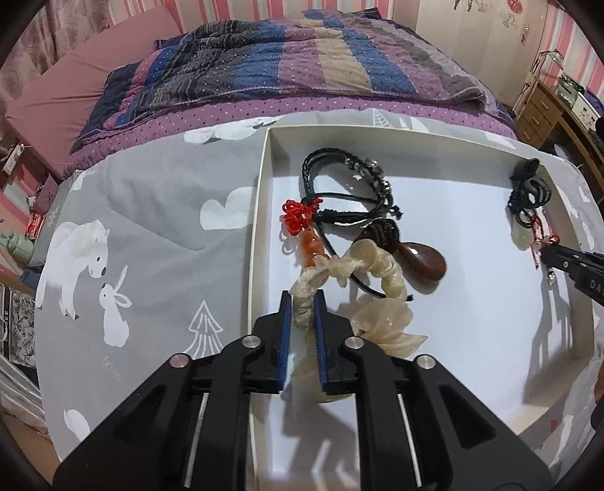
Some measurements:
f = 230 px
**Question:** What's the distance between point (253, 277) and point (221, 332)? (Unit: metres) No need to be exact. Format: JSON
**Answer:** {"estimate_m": 0.05}

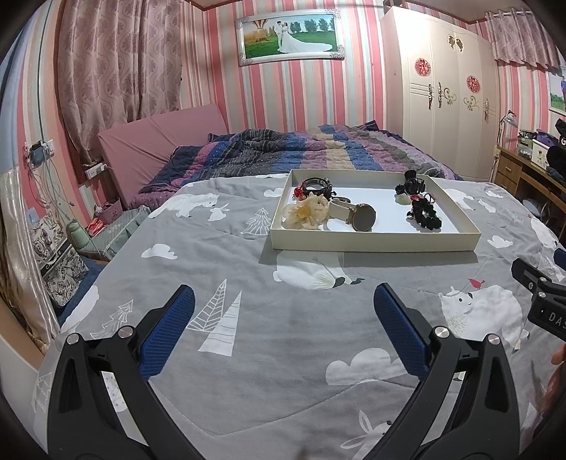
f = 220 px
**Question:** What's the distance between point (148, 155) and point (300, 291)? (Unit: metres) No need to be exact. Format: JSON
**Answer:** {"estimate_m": 1.69}

